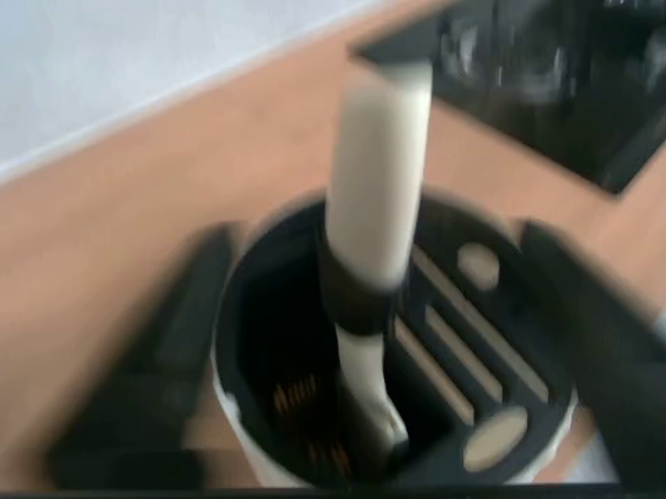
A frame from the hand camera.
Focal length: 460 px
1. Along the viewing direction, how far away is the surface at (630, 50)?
668 mm
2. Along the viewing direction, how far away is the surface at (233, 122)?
530 mm
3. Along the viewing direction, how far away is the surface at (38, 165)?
475 mm
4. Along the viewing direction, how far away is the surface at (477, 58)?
630 mm
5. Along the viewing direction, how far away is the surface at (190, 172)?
474 mm
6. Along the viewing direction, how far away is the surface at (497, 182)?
479 mm
